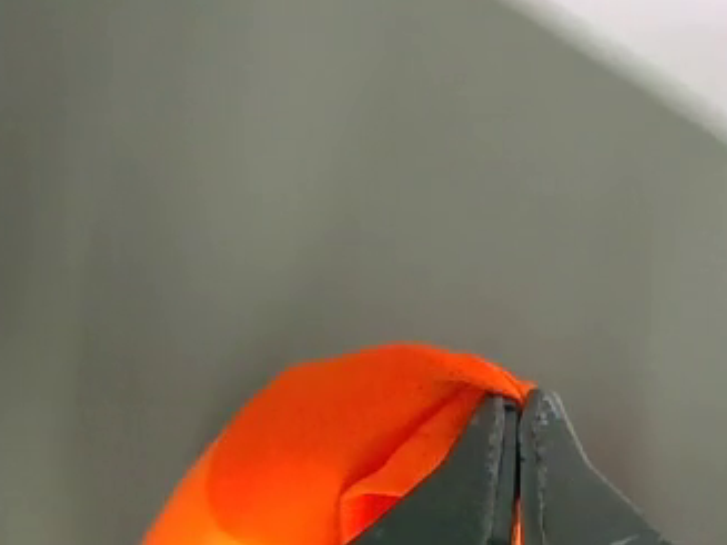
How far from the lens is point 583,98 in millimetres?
598

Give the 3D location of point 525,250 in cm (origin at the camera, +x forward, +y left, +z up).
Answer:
(56.2, -10.7, 1.5)

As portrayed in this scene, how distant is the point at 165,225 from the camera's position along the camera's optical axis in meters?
0.46

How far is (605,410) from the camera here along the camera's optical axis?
585 millimetres

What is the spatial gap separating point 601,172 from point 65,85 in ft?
1.14

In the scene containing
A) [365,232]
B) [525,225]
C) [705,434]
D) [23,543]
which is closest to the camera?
[23,543]

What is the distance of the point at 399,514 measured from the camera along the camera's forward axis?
0.09 metres

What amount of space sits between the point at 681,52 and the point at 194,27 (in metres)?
0.31

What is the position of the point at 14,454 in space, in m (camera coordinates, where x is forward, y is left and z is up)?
(0.416, 0.154, -0.082)

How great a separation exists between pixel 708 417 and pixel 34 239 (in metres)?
0.48

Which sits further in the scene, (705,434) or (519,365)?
(705,434)

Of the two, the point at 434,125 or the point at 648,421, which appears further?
the point at 648,421

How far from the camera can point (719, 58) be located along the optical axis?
1.828 feet

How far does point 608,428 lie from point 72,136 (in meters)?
0.38

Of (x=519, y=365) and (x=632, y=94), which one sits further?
(x=632, y=94)

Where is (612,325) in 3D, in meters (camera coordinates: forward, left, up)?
(0.593, -0.175, -0.037)

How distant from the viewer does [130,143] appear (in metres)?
0.45

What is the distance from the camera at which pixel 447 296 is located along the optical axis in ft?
1.74

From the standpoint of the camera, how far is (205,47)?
474 millimetres

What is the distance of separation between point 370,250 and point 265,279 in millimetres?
66

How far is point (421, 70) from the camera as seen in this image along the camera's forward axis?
1.758ft

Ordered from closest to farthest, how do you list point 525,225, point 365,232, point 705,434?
point 365,232 → point 525,225 → point 705,434

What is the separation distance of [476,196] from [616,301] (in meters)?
0.14
